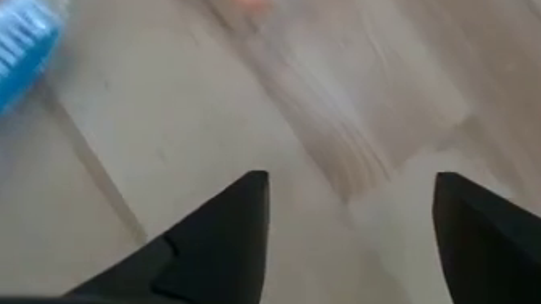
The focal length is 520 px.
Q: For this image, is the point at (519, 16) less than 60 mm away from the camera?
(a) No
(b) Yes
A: a
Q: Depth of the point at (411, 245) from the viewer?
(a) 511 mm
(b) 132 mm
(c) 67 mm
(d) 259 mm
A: b
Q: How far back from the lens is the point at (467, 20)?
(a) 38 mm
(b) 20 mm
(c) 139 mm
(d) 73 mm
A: c
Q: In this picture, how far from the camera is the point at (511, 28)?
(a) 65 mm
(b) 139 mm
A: b
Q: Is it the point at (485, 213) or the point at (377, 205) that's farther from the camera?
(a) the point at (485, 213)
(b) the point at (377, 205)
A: b
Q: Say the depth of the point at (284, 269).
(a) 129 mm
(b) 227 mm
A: a
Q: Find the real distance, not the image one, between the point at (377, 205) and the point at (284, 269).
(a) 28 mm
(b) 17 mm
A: a
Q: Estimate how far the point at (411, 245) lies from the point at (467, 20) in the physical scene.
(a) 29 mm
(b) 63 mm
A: b
